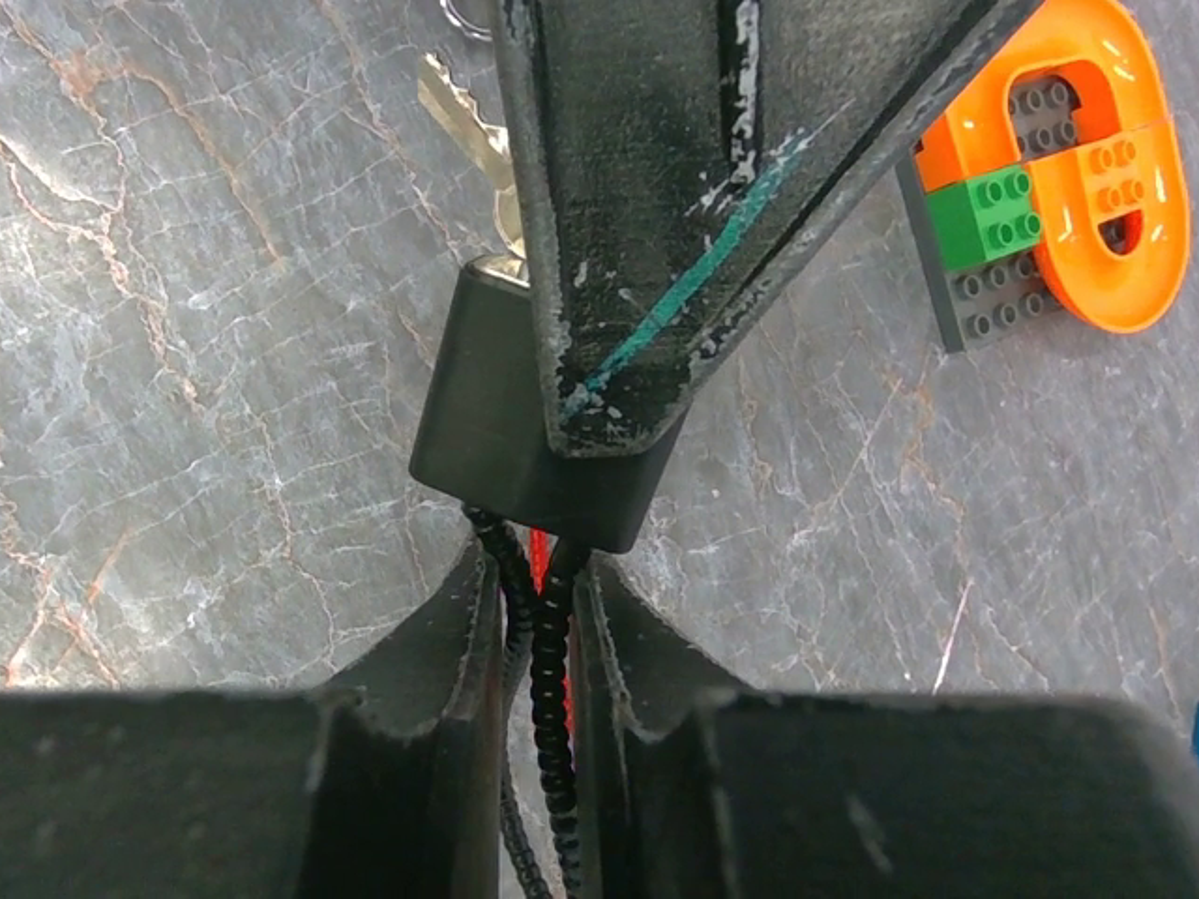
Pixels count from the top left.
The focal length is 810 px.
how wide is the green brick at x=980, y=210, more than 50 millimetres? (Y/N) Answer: N
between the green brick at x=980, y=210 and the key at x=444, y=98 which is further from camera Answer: the green brick
